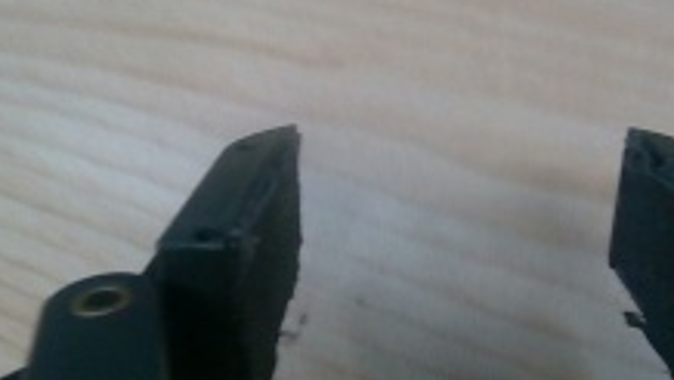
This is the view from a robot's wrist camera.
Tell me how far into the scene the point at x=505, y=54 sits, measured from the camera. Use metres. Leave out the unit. 0.153
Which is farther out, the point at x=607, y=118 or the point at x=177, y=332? point at x=607, y=118
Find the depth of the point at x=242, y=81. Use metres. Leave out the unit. 0.157
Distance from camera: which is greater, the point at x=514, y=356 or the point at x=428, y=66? point at x=428, y=66
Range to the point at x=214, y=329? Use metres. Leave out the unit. 0.075
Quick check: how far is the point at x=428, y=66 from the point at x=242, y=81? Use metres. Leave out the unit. 0.043
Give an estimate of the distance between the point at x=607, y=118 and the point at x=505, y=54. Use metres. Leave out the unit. 0.028
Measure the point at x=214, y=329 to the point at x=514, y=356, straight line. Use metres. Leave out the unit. 0.063
